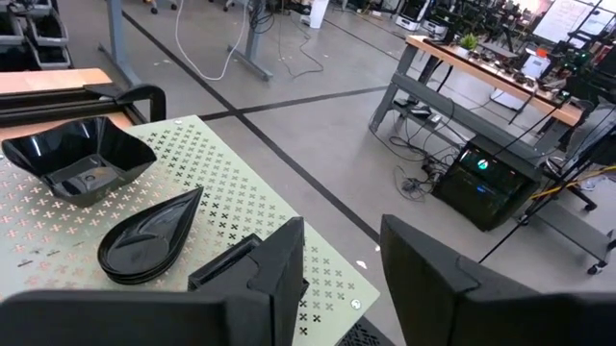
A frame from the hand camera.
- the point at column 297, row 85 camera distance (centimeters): 310.3
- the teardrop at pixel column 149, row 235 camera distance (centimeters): 23.9
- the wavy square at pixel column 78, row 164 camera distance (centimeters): 29.4
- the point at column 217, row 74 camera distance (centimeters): 278.2
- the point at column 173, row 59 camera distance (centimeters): 276.9
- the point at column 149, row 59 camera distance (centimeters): 264.0
